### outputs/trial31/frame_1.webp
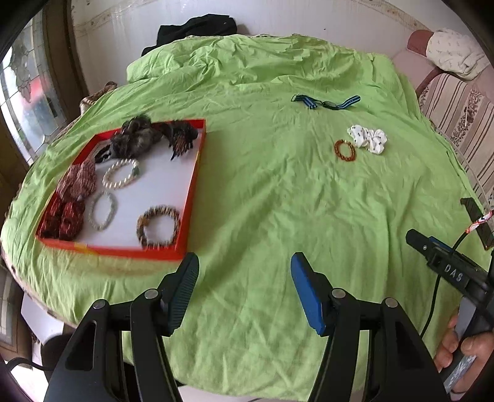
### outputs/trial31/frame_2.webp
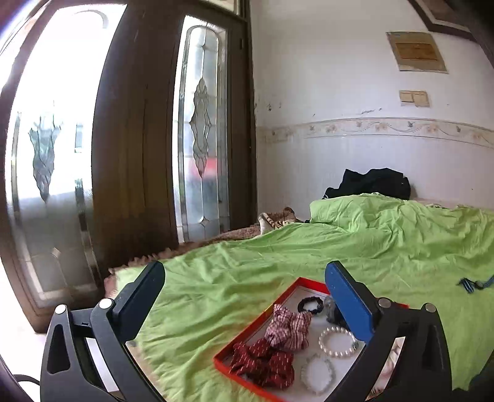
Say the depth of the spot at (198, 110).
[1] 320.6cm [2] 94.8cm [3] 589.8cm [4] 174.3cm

[2]

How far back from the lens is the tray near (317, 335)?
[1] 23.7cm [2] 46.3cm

[1]

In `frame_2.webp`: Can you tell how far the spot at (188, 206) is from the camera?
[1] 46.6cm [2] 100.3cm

[2]

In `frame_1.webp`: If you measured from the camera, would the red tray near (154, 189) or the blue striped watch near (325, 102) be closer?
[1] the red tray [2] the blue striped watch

[1]

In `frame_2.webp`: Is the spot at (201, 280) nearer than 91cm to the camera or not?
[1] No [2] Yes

[2]

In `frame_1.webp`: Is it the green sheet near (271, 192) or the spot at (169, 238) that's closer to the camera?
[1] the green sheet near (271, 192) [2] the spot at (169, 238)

[2]

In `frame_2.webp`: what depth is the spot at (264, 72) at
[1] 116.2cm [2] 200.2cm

[1]

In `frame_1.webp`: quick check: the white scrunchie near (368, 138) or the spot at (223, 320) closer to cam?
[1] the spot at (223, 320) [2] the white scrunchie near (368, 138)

[1]

